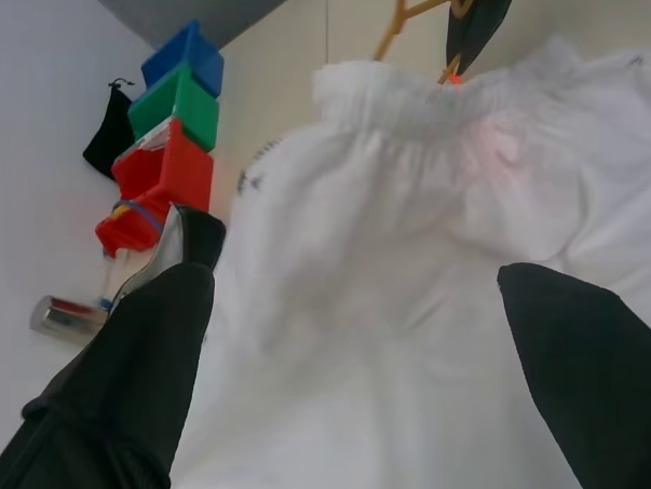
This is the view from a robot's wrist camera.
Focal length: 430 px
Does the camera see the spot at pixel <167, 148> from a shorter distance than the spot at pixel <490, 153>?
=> nope
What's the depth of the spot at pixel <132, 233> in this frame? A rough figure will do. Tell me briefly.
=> 0.56 meters from the camera.
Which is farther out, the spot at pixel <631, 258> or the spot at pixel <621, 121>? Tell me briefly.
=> I think the spot at pixel <621, 121>.
